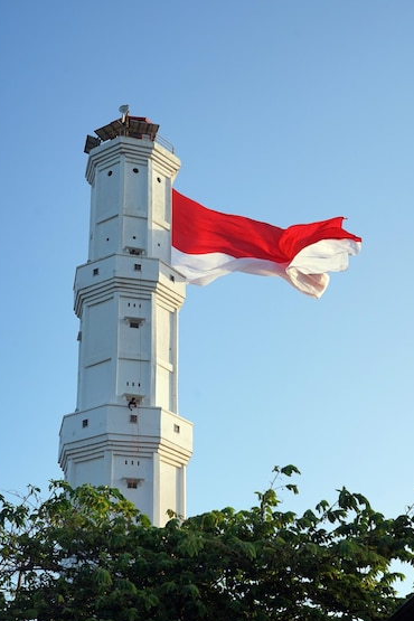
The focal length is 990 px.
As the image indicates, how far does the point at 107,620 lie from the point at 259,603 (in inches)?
126

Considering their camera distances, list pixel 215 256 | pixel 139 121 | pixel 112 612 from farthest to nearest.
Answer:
pixel 139 121, pixel 215 256, pixel 112 612

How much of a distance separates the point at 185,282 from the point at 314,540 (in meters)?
22.9

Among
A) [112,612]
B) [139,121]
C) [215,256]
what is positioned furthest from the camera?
[139,121]

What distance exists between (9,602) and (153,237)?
24.1 meters

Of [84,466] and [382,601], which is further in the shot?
[84,466]

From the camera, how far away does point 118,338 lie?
1554 inches

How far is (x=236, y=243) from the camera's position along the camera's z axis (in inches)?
1501

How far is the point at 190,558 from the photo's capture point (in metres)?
19.3

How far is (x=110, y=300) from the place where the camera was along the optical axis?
40572 millimetres

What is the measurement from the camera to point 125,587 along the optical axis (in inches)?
706

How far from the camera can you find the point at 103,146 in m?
43.9

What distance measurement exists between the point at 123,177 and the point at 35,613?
1071 inches

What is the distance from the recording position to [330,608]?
19.4 metres

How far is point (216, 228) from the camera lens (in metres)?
38.8

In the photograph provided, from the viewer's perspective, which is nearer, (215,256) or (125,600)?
(125,600)

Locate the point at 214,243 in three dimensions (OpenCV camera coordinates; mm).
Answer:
(282, -2606, 38444)

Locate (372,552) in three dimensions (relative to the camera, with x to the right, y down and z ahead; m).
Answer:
(3.16, 4.63, 18.94)

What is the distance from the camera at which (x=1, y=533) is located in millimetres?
20967

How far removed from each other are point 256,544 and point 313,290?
20013mm

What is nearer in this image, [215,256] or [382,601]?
[382,601]

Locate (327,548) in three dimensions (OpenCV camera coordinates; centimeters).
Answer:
(236, 468, 1940)

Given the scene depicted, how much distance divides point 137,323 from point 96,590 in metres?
22.1
